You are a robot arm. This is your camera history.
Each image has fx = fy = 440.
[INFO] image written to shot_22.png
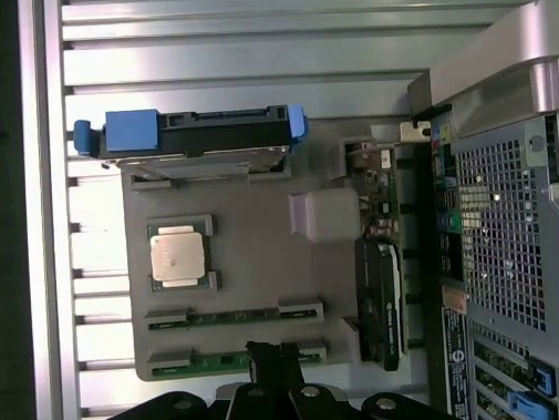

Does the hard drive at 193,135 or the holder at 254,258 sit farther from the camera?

The holder

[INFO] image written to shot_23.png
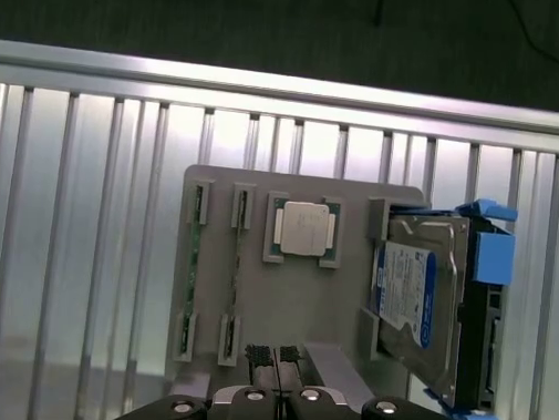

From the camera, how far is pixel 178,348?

~0.348 m

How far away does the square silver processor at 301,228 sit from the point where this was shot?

~0.363 m

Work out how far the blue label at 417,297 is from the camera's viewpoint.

~0.286 m

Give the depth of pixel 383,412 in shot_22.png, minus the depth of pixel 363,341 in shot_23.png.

-0.266 m

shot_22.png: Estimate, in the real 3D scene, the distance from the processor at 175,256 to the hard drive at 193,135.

~0.157 m

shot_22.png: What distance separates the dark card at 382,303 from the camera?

~0.311 m

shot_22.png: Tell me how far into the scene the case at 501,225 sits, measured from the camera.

~0.286 m

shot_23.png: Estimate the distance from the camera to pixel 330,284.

~0.379 m

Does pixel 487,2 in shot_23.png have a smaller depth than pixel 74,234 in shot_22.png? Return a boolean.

False

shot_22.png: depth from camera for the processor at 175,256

~0.354 m

